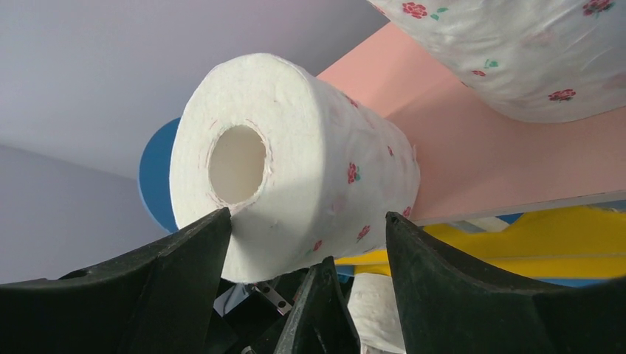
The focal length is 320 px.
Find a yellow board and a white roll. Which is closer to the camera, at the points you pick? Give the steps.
Yellow board: at (564, 243), depth ≈ 24.9 cm
White roll: at (288, 155), depth ≈ 13.7 cm
Comparison: 13.7 < 24.9
Closer: white roll
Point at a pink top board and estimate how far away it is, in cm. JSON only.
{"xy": [505, 166], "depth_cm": 17.4}
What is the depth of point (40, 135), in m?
0.652
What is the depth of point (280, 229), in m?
0.137
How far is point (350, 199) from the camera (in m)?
0.148
